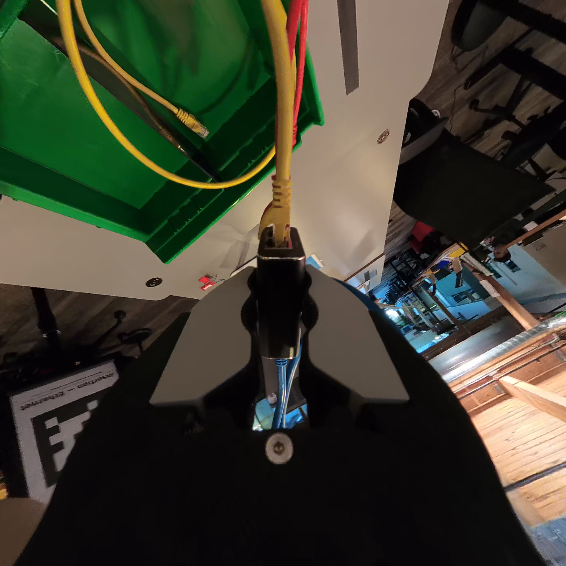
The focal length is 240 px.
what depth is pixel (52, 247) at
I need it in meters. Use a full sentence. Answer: Looking through the camera, pixel (52, 247) is about 0.34 m away.
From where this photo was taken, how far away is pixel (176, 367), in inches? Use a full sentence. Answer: The depth of pixel (176, 367) is 3 in.
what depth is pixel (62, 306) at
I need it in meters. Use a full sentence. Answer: From the lens, pixel (62, 306) is about 1.44 m away.
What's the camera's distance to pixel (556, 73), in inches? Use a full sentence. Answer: Pixel (556, 73) has a depth from the camera of 58 in.
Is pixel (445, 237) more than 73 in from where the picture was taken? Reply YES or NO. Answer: YES
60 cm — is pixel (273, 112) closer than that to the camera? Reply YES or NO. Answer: YES
